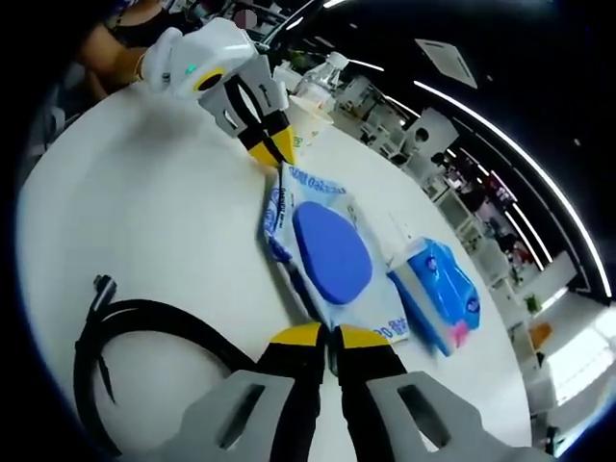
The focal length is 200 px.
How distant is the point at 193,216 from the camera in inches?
5.57

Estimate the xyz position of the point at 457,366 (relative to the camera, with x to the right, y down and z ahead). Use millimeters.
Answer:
(199, 202, 218)

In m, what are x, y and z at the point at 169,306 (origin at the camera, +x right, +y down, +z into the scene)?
(-0.087, 0.040, 0.084)

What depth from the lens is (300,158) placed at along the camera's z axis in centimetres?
32.9

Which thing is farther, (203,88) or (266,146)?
(266,146)

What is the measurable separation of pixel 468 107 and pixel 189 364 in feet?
15.635

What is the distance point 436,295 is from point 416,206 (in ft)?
1.587

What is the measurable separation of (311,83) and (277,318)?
311 millimetres

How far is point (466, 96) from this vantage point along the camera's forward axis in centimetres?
258.6

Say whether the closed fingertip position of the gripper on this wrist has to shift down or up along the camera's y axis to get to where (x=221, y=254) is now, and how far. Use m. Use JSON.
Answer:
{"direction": "up", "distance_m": 0.040}

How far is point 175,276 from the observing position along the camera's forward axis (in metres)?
0.105

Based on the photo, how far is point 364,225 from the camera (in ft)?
0.848

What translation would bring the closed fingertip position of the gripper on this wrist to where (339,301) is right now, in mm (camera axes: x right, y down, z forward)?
(-2, -2, 30)

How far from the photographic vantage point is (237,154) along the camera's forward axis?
0.229 meters

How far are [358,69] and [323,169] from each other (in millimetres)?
5757

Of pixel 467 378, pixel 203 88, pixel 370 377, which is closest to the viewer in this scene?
pixel 370 377

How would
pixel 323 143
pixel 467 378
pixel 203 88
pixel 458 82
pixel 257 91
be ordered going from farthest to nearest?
1. pixel 458 82
2. pixel 323 143
3. pixel 467 378
4. pixel 257 91
5. pixel 203 88

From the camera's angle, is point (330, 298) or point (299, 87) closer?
point (330, 298)

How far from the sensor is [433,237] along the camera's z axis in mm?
532

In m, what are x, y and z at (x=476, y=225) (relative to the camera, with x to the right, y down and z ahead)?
(2.193, -0.129, 2.430)

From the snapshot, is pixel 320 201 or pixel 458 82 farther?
pixel 458 82

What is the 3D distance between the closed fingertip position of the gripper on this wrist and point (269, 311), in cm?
5.2

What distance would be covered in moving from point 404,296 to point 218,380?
0.654 feet

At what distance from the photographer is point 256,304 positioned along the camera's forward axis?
0.132 m

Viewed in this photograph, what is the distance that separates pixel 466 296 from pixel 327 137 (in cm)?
50.2

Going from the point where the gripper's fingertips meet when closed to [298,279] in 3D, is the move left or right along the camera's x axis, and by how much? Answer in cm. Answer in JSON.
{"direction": "left", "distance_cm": 3.3}

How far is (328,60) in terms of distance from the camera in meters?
0.237
